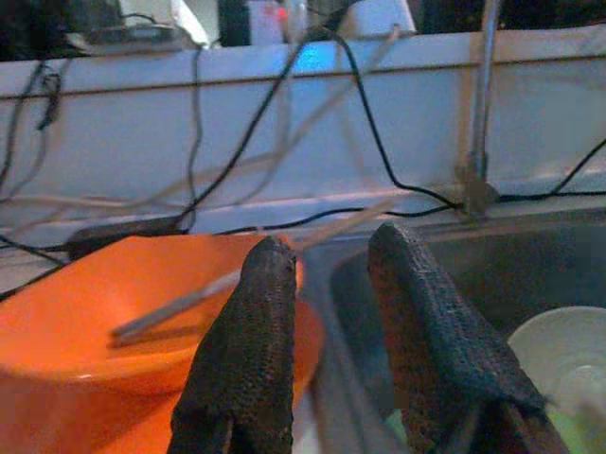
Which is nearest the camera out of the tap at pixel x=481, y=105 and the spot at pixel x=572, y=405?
the spot at pixel x=572, y=405
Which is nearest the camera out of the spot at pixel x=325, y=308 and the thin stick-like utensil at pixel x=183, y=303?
the thin stick-like utensil at pixel x=183, y=303
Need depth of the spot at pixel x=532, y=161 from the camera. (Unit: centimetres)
about 55.6 centimetres
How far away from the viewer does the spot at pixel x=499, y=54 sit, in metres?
about 0.465 metres
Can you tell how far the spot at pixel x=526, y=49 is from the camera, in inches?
about 18.4 inches
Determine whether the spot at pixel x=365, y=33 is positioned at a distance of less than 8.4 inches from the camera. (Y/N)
N
